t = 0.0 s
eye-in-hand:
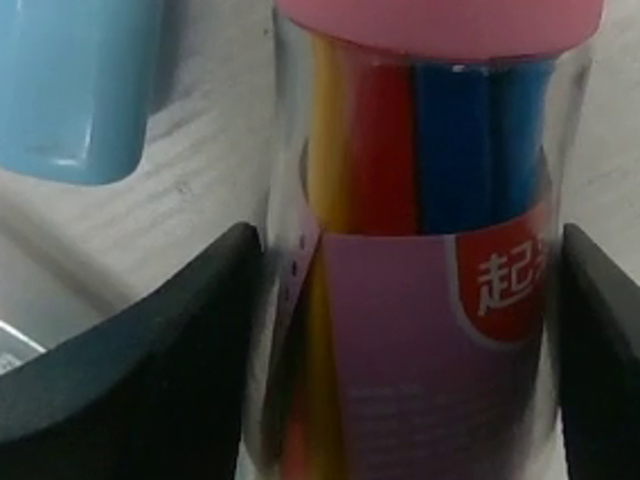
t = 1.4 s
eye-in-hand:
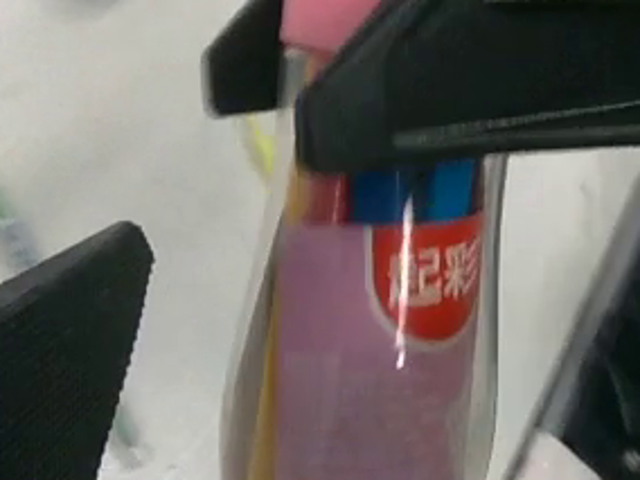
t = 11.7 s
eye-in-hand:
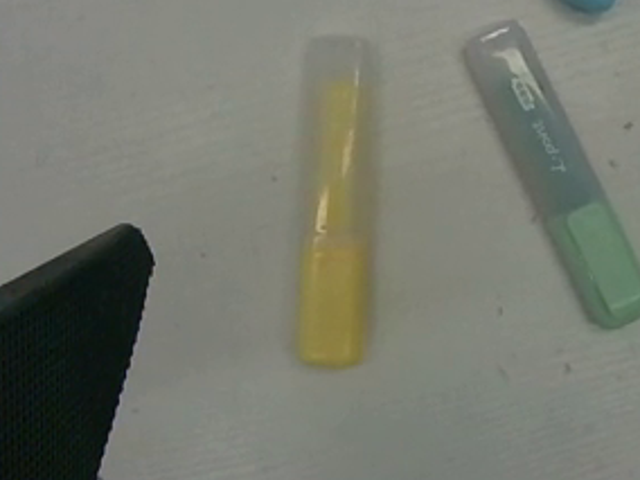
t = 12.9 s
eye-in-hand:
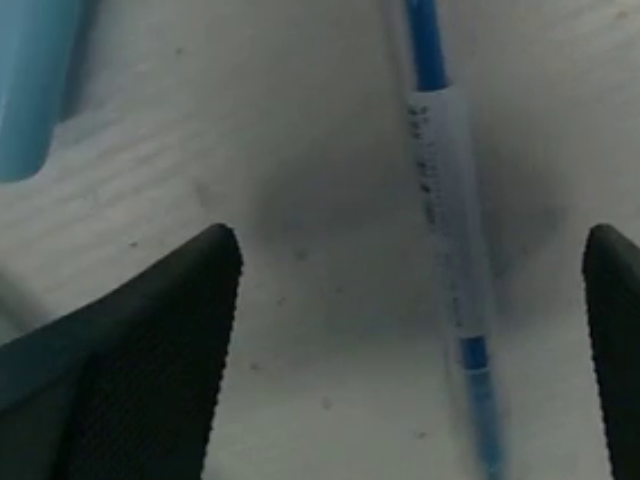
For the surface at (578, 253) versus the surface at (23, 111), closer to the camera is the surface at (23, 111).
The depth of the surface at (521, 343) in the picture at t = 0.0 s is 118 mm.
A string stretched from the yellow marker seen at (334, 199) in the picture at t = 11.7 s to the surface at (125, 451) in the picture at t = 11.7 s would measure 117 mm.
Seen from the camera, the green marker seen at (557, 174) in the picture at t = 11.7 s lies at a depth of 306 mm.
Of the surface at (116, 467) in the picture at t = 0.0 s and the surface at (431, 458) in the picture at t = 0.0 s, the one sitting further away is the surface at (431, 458) in the picture at t = 0.0 s.
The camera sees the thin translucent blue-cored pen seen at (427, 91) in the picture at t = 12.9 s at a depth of 146 mm.
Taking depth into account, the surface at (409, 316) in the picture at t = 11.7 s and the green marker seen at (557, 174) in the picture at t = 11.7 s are 75 mm apart.
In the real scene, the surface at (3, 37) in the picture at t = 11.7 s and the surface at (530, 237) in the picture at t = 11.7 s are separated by 210 mm, point to point.
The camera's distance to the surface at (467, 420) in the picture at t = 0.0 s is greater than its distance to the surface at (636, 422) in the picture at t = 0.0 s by 32 mm.
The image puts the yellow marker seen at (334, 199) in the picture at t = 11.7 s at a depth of 318 mm.
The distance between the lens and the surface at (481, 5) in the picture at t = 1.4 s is 122 mm.
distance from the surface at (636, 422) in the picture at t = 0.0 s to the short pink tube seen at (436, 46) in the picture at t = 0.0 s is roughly 45 mm
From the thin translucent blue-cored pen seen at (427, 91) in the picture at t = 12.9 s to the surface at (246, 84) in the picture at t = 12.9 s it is 30 mm.
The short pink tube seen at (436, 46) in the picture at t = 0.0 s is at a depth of 96 mm.
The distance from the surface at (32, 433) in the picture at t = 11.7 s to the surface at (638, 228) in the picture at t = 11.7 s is 250 mm.
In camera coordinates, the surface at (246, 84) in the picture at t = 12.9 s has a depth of 148 mm.
